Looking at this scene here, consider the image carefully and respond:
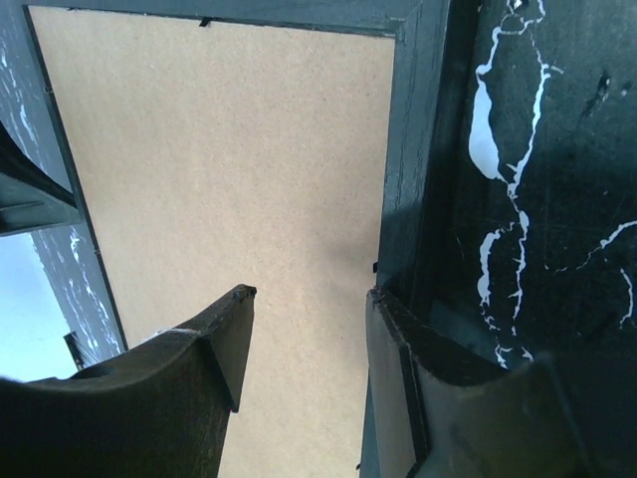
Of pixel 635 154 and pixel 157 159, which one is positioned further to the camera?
pixel 157 159

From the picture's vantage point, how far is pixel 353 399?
0.198m

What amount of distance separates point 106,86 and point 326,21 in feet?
0.602

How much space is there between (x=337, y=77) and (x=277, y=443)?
234 millimetres

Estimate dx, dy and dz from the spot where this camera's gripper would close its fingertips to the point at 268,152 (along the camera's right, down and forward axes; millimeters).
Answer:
(-16, -54, 25)

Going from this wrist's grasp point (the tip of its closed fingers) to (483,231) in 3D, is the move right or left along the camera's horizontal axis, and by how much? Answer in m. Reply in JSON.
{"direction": "right", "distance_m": 0.055}

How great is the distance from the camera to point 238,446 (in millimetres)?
329

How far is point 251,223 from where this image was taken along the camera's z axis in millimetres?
202

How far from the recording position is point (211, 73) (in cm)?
18.1

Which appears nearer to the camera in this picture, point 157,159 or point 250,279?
point 250,279

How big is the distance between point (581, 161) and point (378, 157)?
0.192ft

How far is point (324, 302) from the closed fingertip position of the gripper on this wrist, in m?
0.037

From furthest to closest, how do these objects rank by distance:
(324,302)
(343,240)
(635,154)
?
(324,302)
(343,240)
(635,154)

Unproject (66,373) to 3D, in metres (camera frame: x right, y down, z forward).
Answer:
(-0.458, 0.245, 0.786)

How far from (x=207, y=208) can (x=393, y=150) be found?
0.124 meters

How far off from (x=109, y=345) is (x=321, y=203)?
1.675ft

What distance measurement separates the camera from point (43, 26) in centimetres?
29.2

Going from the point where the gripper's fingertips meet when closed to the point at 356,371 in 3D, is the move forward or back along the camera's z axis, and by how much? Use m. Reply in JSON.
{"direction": "forward", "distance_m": 0.039}

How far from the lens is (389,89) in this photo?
0.424 feet

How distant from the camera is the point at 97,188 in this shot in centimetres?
34.4

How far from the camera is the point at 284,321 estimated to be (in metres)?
0.216

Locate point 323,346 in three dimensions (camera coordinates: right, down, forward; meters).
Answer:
(0.003, 0.050, 0.200)

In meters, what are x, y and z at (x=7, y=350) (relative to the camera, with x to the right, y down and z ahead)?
(-0.512, 0.183, 0.714)

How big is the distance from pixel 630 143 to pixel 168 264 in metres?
0.266

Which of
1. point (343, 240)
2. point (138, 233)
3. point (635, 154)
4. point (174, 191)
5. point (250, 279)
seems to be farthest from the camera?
point (138, 233)

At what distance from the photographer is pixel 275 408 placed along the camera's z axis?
0.859 ft
